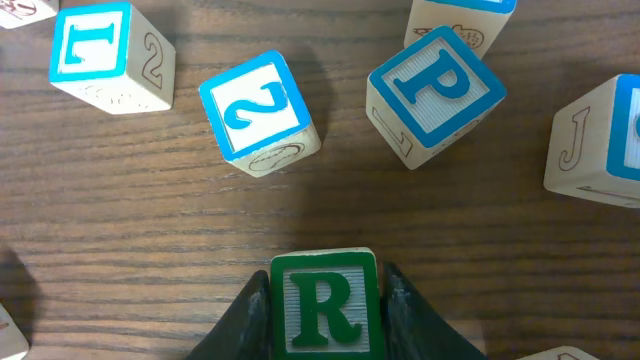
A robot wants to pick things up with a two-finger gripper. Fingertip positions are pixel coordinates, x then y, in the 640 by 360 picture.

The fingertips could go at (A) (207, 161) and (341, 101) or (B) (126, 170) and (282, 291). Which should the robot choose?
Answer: A

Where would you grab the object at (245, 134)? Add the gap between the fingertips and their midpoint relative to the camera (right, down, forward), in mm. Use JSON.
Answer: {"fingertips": [[210, 157], [334, 98]], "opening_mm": 53, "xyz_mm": [-17, -19, 125]}

